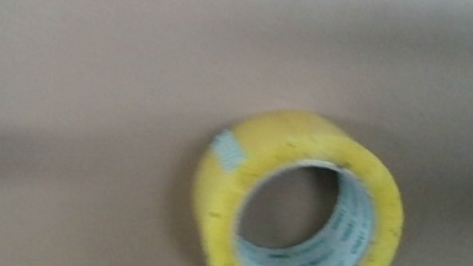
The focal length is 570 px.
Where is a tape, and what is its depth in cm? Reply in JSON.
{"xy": [350, 253], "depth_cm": 32.3}
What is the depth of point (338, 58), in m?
0.329
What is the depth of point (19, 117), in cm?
32.4
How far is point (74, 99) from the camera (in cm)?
32.4
